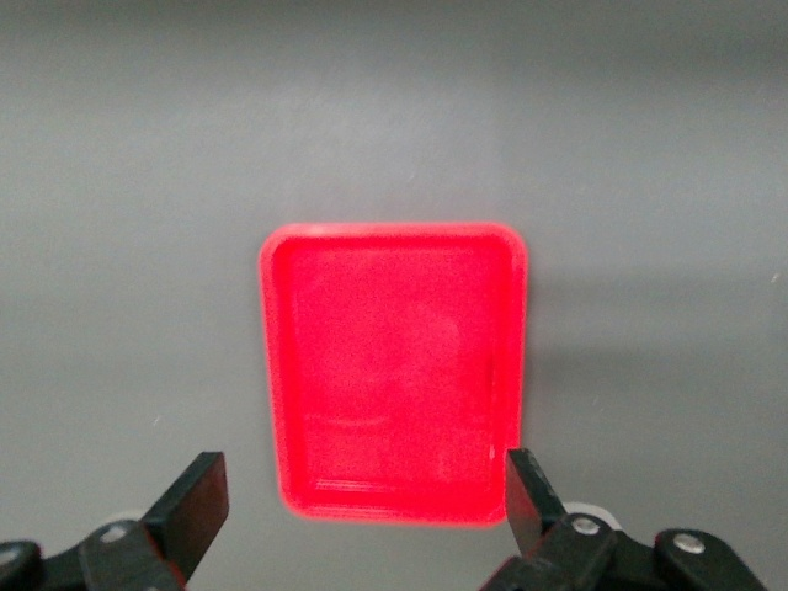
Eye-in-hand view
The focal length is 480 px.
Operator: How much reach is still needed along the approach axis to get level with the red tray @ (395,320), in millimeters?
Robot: 348 millimeters.
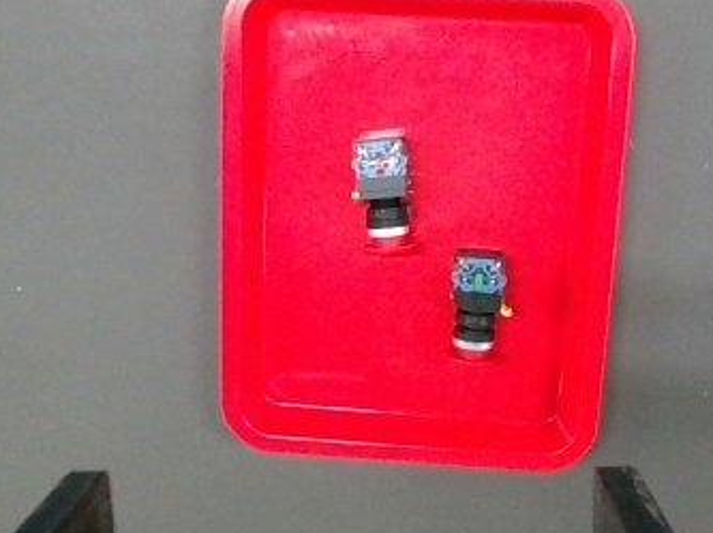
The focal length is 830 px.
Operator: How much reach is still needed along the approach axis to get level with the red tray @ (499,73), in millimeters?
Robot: 406 millimeters.
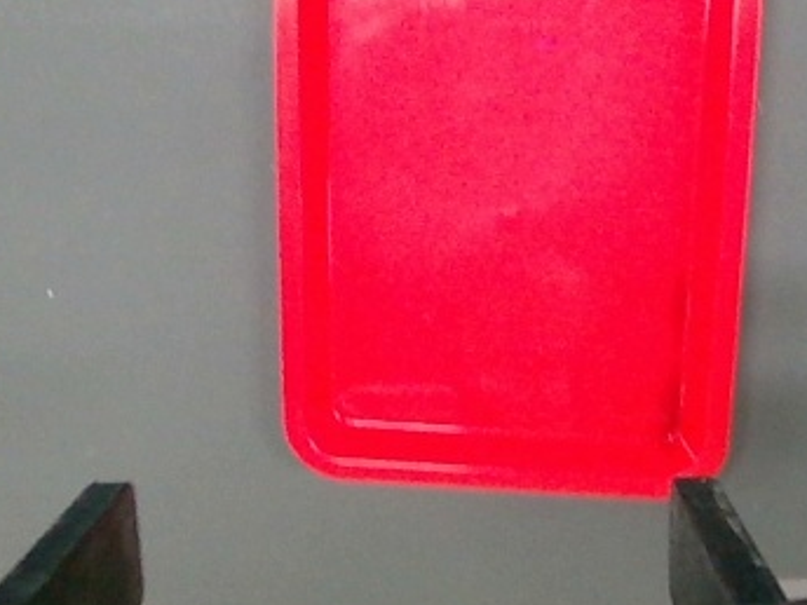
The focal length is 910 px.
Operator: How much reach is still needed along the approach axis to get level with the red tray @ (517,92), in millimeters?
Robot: 372 millimeters.
